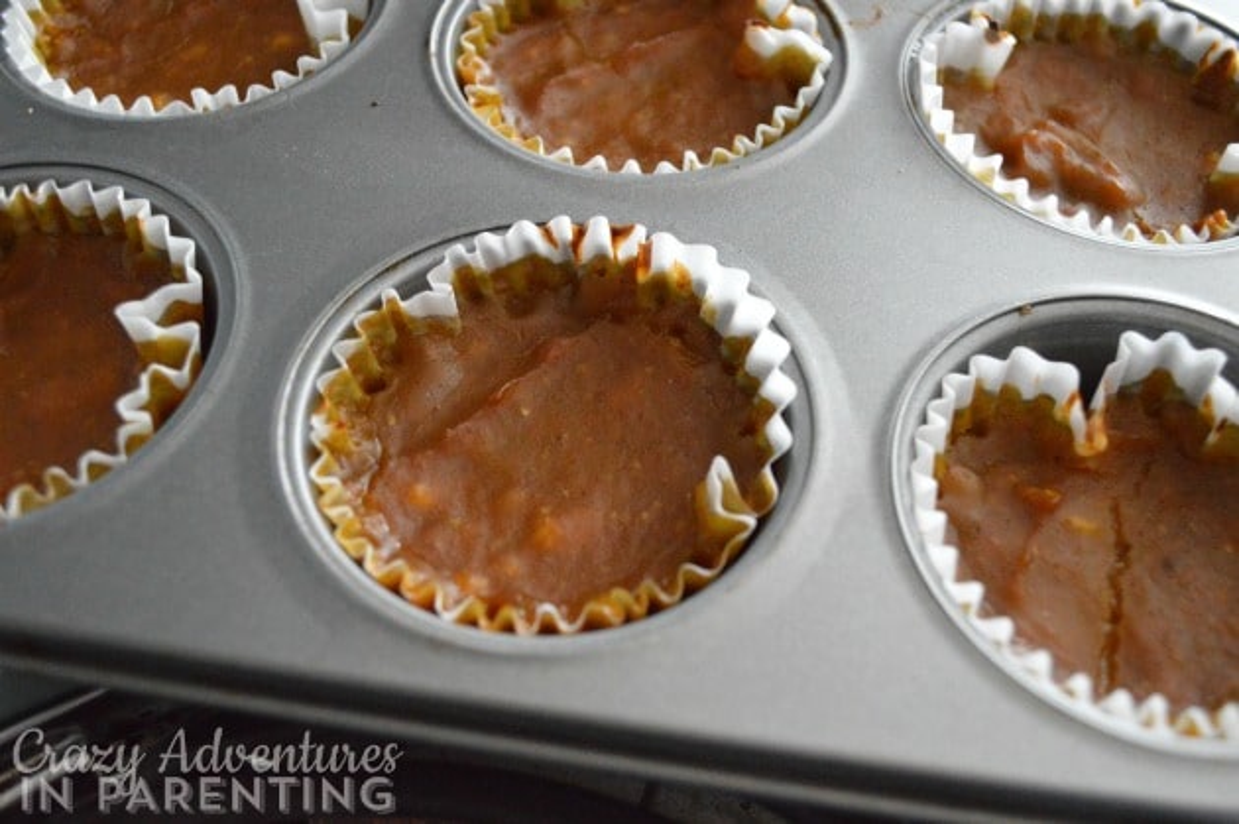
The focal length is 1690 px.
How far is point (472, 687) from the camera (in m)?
0.203
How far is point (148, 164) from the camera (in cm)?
25.4
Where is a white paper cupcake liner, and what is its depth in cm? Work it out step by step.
Pixel: (716, 484)
Edges: (339, 539), (767, 303)
Apparent size = sqrt((767 - 339)**2 + (539 - 303)**2) = 489 px
Actual size ~ 6.7 cm
Distance from the camera = focal length * actual size / apparent size = 1690 * 6.7 / 489 = 23.2 cm
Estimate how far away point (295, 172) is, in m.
0.251
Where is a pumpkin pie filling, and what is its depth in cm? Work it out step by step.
Pixel: (553, 441)
Edges: (345, 480), (758, 402)
Apparent size = sqrt((758 - 345)**2 + (480 - 402)**2) = 420 px
Actual size ~ 5.8 cm
Distance from the camera = focal length * actual size / apparent size = 1690 * 5.8 / 420 = 23.3 cm
